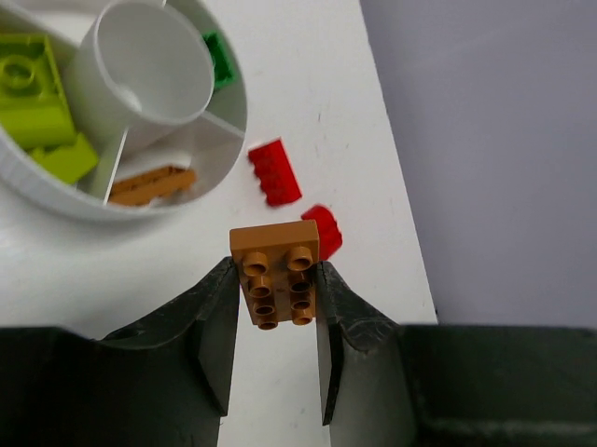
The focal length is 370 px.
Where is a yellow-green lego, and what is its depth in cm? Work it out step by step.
Location: (35, 118)
Endpoints: (33, 35), (39, 145)
Size in the image = √((39 − 33)² + (145 − 35)²) = 110 px
Real size ≈ 5.1 cm
Depth = focal length × real size ÷ size in the image = 370 × 5.1 ÷ 110 = 17.2 cm
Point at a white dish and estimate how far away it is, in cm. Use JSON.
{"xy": [206, 146], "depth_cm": 26.0}
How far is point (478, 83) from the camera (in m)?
0.519
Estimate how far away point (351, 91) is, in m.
0.504
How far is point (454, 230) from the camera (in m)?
0.608
